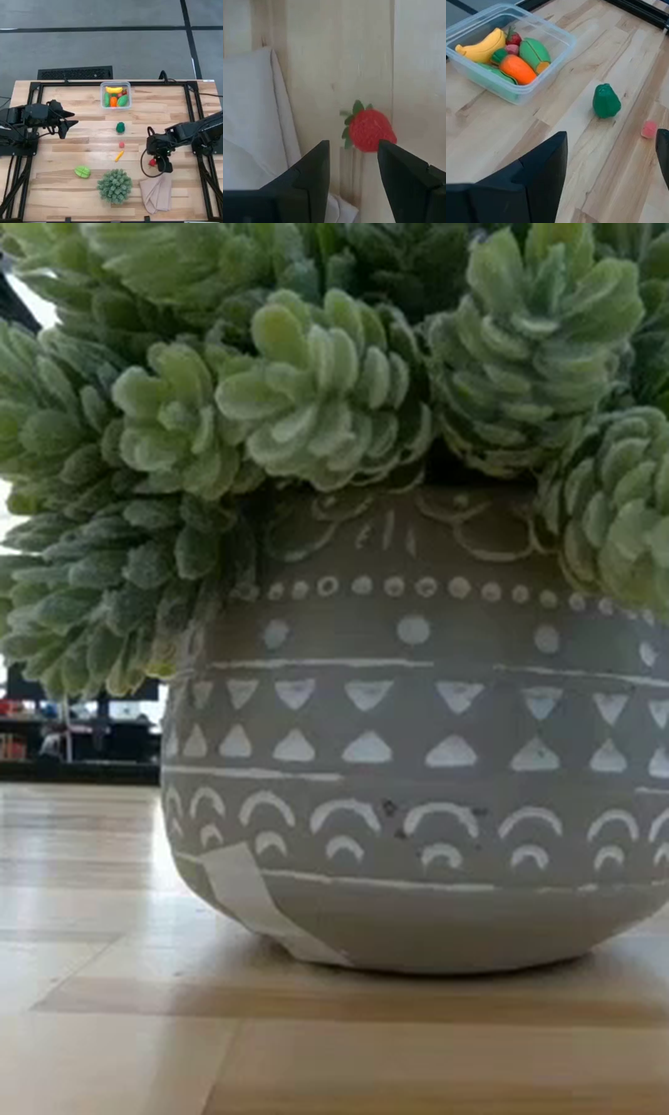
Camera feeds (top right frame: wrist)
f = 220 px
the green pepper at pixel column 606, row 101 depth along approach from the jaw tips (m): 0.249
